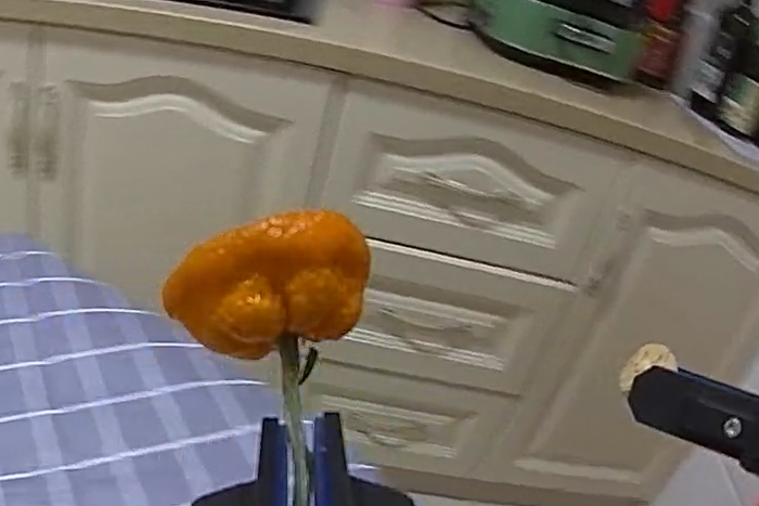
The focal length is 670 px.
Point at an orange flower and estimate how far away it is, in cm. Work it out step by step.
Pixel: (296, 271)
Edge pixels: (168, 312), (370, 259)
Span in pixels = sqrt((370 - 168)^2 + (312 - 259)^2) = 209 px
Physical span: about 3.9 cm
Depth = focal length * physical span / span in pixels = 670 * 3.9 / 209 = 12.5 cm
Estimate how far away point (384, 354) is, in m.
1.030
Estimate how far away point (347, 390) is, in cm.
107.5
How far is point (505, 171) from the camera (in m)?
0.846
